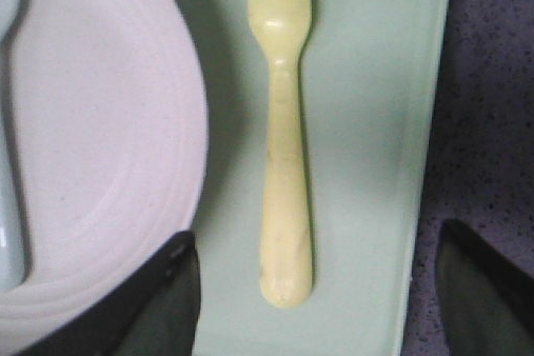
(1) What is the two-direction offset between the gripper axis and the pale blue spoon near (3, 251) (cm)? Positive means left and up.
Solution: [+13.5, -5.7]
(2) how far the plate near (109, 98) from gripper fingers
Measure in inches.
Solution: 5.7
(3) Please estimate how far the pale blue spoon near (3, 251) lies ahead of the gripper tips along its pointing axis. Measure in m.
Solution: 0.089
